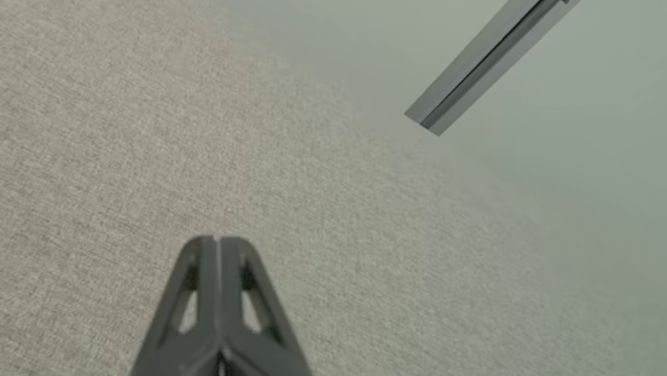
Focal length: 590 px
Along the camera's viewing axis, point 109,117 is 247 millimeters out.
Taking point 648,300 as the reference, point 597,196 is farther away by 380 millimeters.
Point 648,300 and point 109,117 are 427 millimeters apart.
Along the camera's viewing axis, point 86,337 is 177 millimeters out.
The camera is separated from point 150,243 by 215 millimeters.
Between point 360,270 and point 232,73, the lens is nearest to point 360,270.
